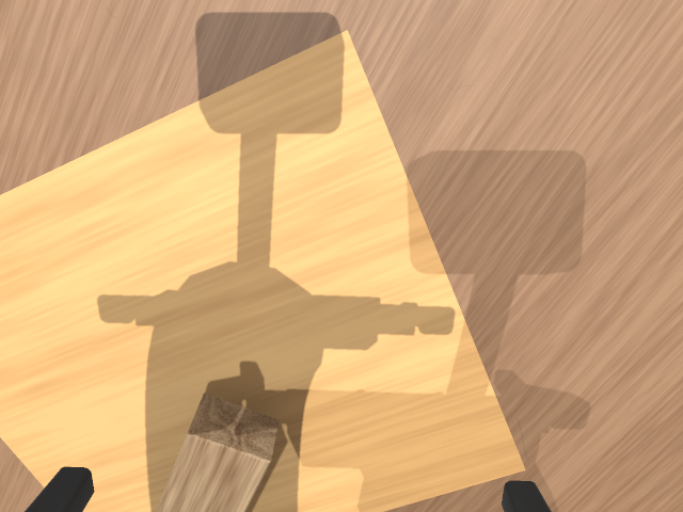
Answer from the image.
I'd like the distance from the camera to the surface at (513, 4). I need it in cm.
about 22.3cm

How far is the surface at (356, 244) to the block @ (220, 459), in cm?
about 13.1cm

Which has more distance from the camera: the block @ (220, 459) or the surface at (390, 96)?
the block @ (220, 459)

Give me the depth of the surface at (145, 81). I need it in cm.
about 23.9cm

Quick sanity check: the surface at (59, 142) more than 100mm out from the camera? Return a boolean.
true

